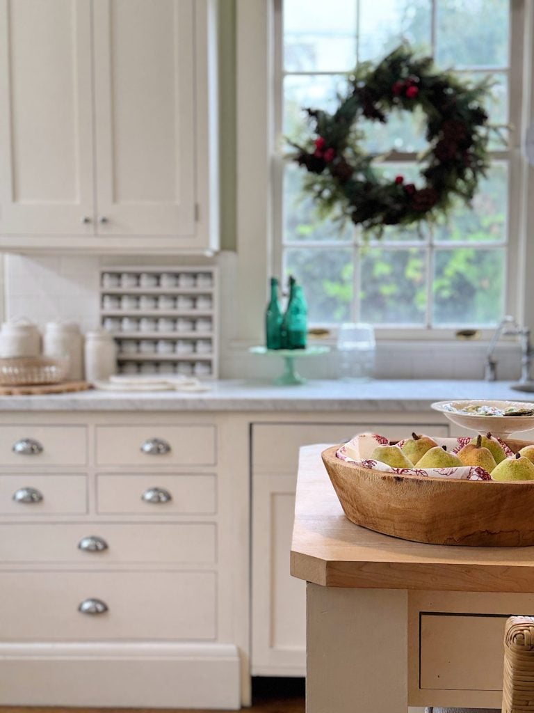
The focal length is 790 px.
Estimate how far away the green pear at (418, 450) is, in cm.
130.3
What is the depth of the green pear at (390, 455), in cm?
124.5
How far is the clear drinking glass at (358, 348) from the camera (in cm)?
325.6
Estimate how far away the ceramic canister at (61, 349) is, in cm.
320.3
